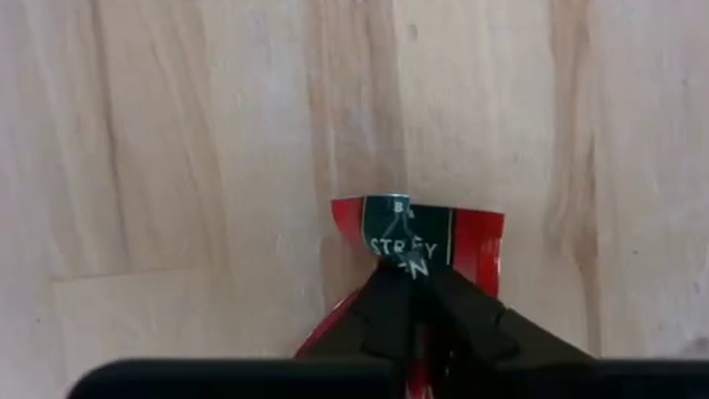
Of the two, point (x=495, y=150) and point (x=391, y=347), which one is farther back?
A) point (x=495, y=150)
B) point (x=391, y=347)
A

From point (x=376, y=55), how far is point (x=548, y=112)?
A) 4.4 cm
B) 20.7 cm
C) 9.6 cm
A

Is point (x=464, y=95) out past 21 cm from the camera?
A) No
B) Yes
A

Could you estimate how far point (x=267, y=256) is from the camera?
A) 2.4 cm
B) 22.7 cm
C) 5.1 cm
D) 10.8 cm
D

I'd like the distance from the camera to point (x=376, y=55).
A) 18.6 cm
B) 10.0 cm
B

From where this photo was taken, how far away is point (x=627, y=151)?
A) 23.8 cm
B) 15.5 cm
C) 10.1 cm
C

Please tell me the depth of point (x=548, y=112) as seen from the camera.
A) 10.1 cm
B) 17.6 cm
A

